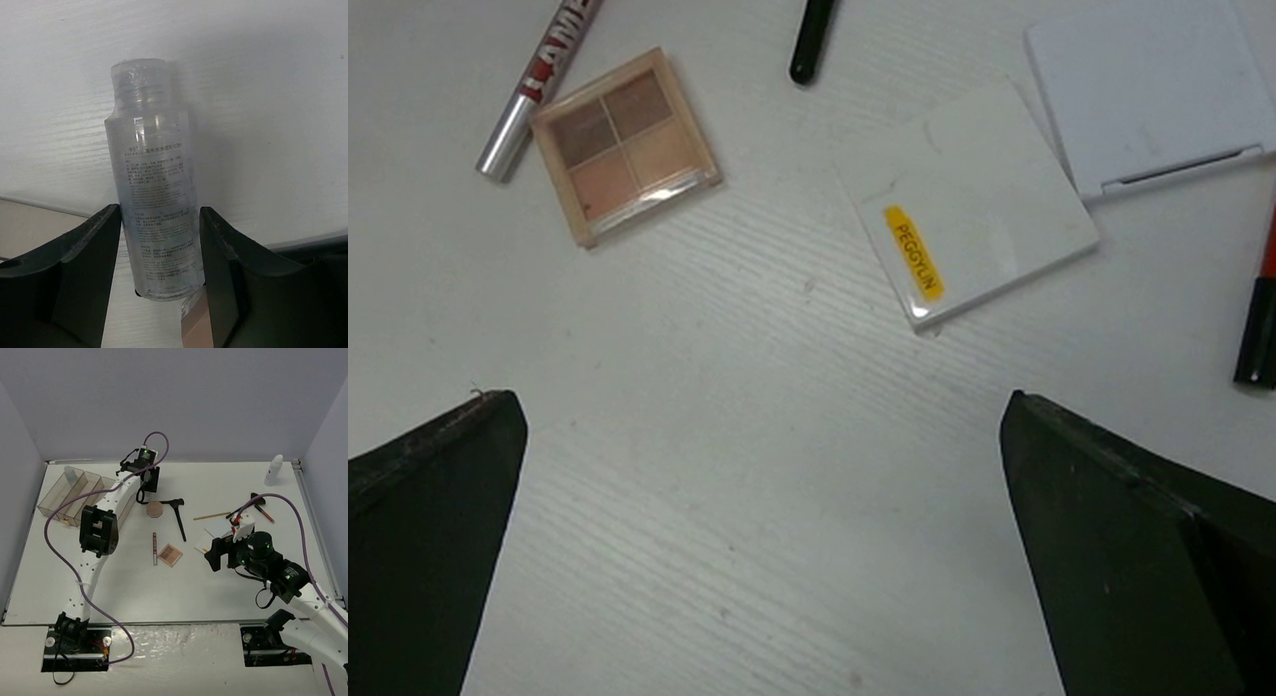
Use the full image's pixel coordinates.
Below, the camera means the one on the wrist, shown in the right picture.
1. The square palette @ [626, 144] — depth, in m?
It's about 0.337 meters away.
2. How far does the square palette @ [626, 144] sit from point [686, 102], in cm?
I'd say 3.1 centimeters.
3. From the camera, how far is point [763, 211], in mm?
329 millimeters.
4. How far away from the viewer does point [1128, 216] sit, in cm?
Looks like 30.6 centimeters.
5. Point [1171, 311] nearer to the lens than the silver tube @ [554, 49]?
Yes.
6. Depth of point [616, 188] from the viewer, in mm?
Depth: 335 millimeters.
